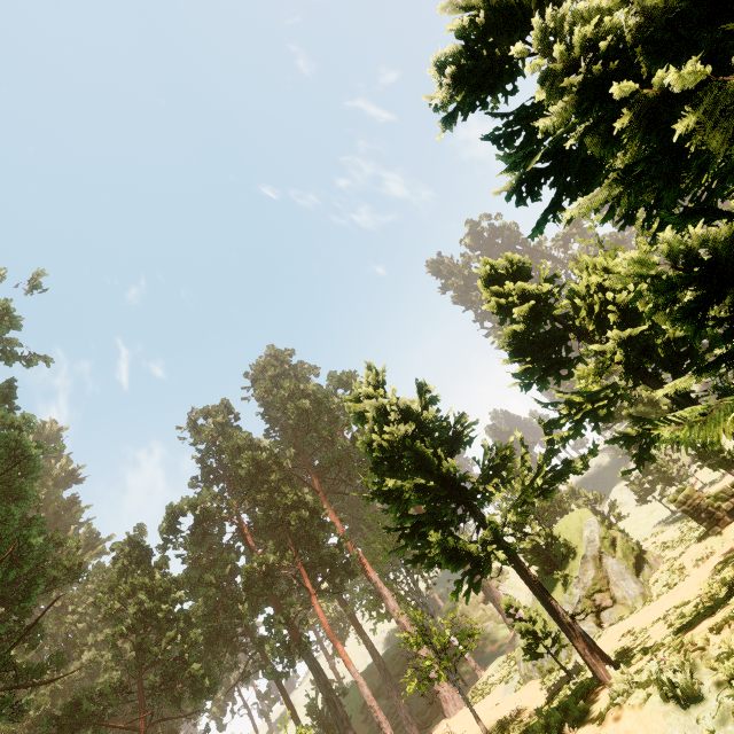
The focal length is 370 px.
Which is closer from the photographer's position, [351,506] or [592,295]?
[592,295]

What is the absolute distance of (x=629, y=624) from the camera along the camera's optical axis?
619 inches

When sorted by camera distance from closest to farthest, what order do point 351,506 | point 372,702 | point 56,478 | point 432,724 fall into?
point 372,702, point 432,724, point 351,506, point 56,478

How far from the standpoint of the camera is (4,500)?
19.9 metres

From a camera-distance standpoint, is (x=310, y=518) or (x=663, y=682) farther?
(x=310, y=518)

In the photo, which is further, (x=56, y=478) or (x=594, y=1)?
(x=56, y=478)

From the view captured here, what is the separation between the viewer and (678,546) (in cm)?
2222

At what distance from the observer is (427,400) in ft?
42.8

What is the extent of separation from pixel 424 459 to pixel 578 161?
8767 millimetres

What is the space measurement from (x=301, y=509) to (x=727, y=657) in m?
28.0

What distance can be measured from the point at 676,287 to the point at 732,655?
706cm

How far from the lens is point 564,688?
1489 cm

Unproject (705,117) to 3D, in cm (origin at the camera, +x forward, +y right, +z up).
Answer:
(135, 125, 92)

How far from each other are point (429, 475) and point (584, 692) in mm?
5936

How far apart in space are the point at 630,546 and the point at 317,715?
101 ft

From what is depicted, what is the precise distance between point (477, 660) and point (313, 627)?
2699cm

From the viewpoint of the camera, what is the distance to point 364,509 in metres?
52.5

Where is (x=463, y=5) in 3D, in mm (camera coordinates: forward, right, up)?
(3082, 814, 3039)

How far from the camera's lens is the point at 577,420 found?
29.4 feet

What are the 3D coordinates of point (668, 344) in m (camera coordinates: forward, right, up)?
(6.80, 5.58, 0.41)

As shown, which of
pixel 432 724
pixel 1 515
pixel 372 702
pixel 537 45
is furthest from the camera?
pixel 432 724

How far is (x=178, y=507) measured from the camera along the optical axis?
2970 cm

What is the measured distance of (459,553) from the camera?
28.5ft
